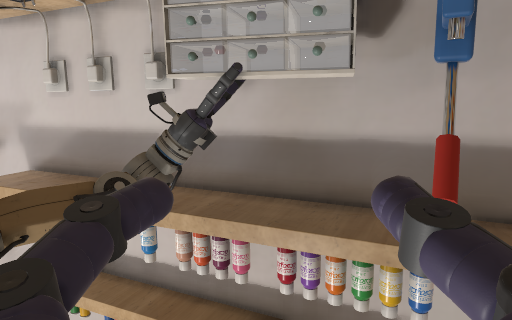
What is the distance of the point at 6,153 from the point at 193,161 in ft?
2.363

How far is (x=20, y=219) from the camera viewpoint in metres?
0.479

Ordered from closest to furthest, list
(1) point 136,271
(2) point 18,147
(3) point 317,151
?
(3) point 317,151, (1) point 136,271, (2) point 18,147

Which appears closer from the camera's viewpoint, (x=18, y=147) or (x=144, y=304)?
(x=144, y=304)

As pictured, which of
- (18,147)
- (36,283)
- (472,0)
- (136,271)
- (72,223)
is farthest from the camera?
(18,147)

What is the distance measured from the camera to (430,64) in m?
0.643

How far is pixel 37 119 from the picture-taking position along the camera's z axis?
1114mm

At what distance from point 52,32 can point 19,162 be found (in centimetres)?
43.0

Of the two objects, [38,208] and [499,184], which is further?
[499,184]

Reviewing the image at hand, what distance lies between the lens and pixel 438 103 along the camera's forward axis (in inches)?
25.50

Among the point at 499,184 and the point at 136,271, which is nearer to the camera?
the point at 499,184

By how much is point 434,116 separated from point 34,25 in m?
1.051

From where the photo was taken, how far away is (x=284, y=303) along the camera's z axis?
2.775 feet

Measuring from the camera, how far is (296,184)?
0.787m

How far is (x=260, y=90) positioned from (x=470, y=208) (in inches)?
17.59

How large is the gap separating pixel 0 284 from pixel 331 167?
696 millimetres

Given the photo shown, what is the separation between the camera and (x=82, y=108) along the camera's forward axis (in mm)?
1025

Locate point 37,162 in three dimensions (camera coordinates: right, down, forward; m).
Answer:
(-0.660, 0.008, 1.146)

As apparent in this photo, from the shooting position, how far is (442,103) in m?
0.645

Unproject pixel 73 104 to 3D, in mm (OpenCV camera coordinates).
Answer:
(-499, -152, 1038)

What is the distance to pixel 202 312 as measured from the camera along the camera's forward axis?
2.891 ft

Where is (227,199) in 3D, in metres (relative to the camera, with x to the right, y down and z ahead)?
(-0.060, 0.083, 0.800)

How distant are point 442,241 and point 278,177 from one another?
2.314 feet
